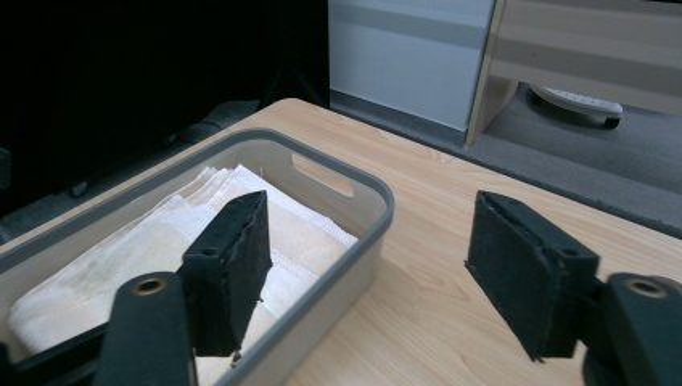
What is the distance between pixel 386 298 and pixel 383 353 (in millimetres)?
49

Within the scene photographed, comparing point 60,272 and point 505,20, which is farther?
point 505,20

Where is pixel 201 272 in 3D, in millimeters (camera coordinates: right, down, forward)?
(-27, 15, 67)

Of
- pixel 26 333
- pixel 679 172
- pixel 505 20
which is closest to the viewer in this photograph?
pixel 26 333

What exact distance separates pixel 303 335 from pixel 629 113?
1.98m

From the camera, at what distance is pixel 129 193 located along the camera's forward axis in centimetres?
29.5

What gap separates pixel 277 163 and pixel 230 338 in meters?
0.31

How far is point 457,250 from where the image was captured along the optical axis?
34.3cm

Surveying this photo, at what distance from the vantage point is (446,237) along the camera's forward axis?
356 mm

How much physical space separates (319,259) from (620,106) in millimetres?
1759

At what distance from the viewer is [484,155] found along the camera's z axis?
1.41 meters

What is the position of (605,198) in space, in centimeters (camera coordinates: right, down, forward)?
(91.1, 2.1, 119.2)

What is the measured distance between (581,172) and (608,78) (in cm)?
36.9

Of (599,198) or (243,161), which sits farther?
(599,198)

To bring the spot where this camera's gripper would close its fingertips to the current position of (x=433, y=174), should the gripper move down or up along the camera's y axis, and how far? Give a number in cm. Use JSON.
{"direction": "up", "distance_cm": 2.9}

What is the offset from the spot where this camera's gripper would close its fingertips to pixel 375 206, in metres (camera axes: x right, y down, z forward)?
(0.022, 0.006, 0.191)

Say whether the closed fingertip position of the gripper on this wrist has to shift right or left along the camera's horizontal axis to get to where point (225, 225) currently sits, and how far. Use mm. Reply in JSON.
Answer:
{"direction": "left", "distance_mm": 35}

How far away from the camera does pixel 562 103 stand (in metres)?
1.55

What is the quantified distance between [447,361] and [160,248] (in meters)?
0.24

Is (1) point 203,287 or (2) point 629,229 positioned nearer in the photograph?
(1) point 203,287

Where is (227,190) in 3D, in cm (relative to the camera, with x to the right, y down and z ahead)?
(-10.7, -0.2, 33.0)

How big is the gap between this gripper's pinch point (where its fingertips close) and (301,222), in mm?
199

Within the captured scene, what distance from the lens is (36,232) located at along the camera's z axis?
0.39 m

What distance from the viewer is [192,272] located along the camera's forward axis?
0.07 meters

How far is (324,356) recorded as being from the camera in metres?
0.27

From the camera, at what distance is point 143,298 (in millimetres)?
61

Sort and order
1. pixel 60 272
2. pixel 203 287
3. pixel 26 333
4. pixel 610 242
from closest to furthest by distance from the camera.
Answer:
pixel 203 287 → pixel 26 333 → pixel 60 272 → pixel 610 242
